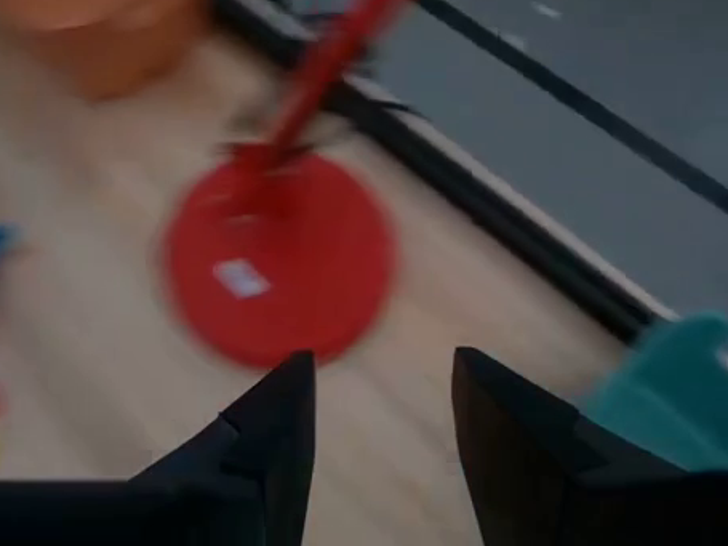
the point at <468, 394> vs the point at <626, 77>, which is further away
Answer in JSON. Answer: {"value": "point at <626, 77>"}
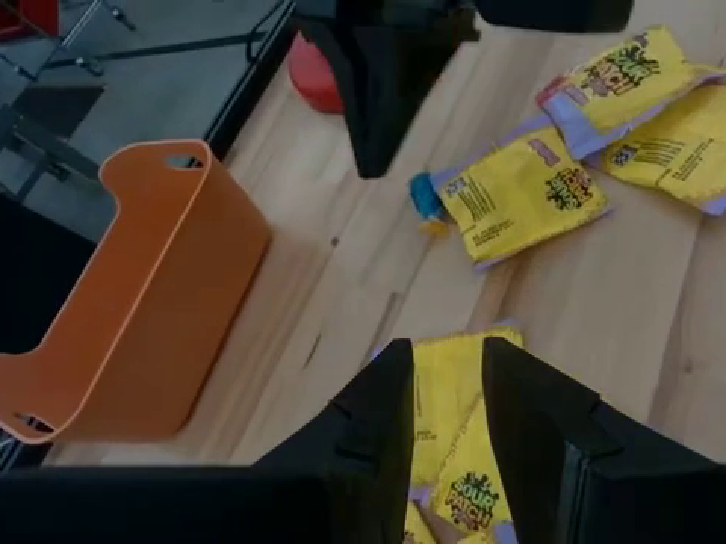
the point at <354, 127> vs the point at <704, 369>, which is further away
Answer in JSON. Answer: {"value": "point at <354, 127>"}
